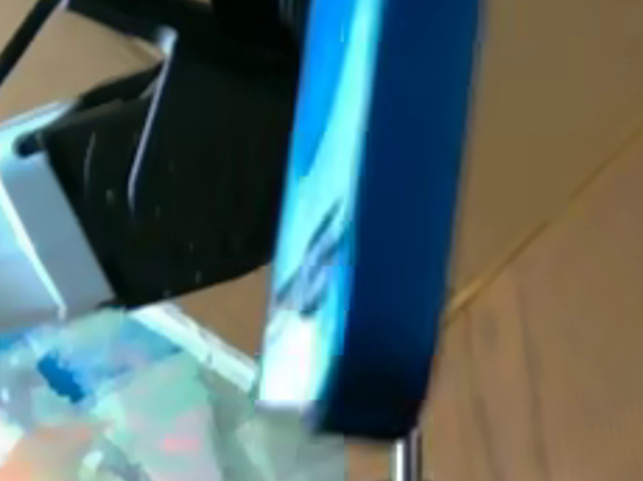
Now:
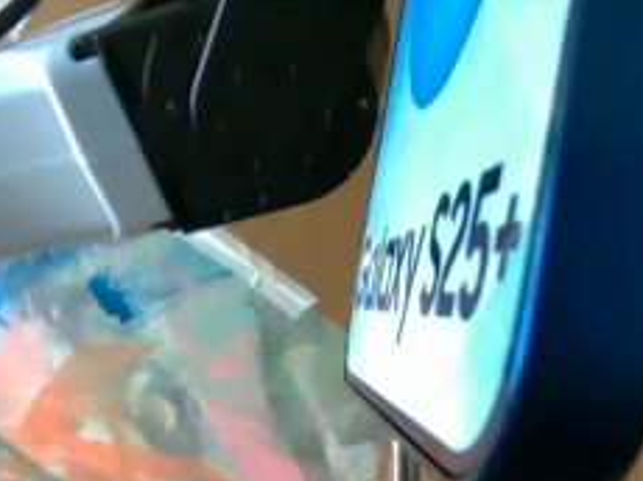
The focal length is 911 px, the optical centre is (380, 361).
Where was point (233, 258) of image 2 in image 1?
[182, 334]
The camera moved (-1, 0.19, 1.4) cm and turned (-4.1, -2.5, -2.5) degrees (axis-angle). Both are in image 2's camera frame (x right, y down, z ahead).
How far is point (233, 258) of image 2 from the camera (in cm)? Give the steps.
In image 1: (182, 334)
Lens distortion: small
Without the rotation = (182, 334) rotated by (4.1, 2.5, 2.5) degrees = (225, 261)
Parallax in x = 225 − 233 = -8 px, too small to triangulate
Depth by eye ≈ 95.2 cm
